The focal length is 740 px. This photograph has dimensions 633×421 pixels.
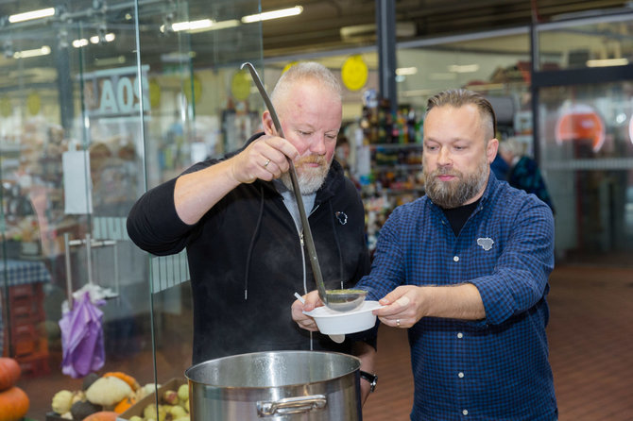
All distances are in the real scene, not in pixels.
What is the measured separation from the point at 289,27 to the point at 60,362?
10301mm

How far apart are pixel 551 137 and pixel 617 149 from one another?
37.9 inches

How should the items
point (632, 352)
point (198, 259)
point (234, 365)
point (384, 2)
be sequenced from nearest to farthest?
point (234, 365), point (198, 259), point (632, 352), point (384, 2)

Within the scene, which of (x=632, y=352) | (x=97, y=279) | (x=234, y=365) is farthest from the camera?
(x=632, y=352)

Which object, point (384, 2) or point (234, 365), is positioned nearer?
point (234, 365)

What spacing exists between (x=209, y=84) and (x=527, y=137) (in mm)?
6850

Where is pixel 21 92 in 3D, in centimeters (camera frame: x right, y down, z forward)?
(-190, -76, 475)

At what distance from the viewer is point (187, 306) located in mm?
4188

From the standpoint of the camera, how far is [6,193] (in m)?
4.72

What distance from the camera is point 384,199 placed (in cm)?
717

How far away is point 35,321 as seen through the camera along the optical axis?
15.3 ft

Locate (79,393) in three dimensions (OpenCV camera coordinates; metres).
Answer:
(-1.25, 0.97, 3.89)

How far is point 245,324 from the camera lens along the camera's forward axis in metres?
1.99

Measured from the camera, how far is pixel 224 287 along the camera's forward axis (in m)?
2.00

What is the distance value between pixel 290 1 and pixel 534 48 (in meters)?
3.72

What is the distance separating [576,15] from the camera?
1048 cm

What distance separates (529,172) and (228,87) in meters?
3.22

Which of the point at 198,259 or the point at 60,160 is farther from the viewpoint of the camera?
the point at 60,160

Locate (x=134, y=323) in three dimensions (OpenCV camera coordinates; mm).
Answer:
(-1115, 692, 4516)

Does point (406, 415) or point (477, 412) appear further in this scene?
point (406, 415)

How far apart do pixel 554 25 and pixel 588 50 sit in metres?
0.68

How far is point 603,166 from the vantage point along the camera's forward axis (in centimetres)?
1052

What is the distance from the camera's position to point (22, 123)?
4750 mm
